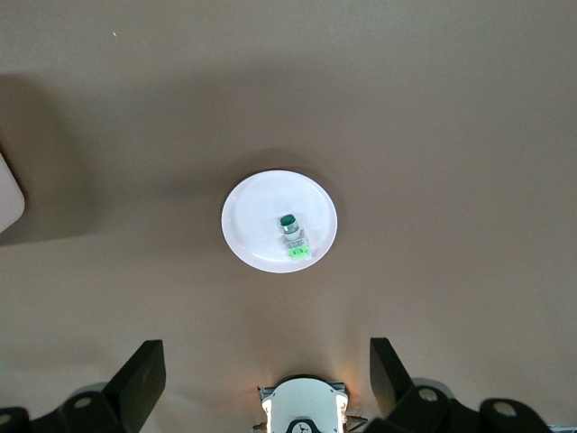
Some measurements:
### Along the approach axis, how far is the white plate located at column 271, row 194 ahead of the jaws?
39 centimeters

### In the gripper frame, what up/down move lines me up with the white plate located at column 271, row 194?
Up by 5 centimeters

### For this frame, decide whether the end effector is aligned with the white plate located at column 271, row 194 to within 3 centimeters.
No

